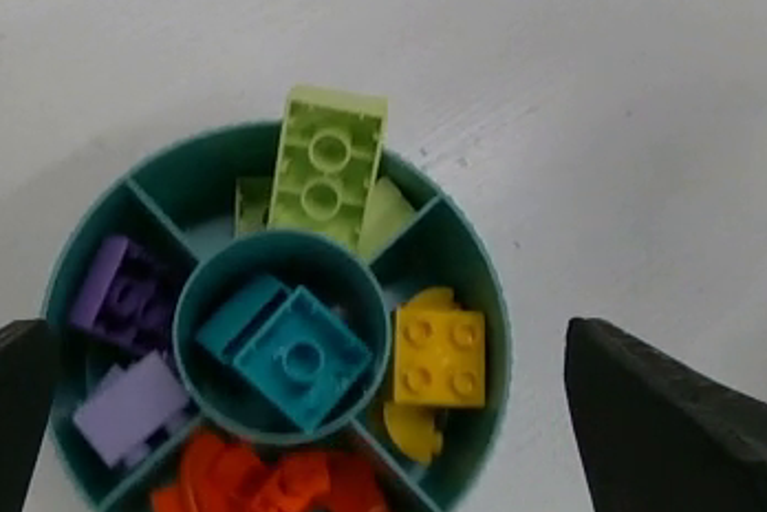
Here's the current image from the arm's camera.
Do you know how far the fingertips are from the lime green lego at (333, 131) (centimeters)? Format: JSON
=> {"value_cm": 13.3}
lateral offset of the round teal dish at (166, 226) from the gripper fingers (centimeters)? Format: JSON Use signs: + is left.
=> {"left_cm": 4.9}
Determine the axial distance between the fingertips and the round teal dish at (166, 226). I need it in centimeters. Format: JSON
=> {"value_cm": 9.8}
